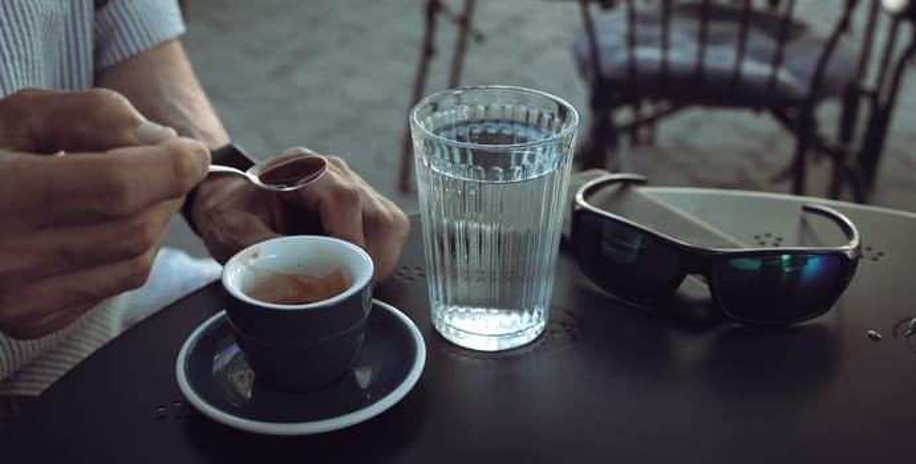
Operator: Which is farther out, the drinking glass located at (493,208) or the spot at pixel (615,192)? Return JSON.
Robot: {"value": "spot at pixel (615,192)"}
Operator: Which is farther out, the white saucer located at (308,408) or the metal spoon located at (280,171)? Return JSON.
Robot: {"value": "metal spoon"}
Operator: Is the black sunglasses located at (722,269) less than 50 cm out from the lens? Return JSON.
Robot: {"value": false}
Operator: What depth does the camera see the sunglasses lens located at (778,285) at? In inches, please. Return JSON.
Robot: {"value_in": 27.4}
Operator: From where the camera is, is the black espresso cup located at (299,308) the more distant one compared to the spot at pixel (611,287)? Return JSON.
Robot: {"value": false}
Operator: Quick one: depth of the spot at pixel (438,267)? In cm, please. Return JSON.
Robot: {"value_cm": 69.4}
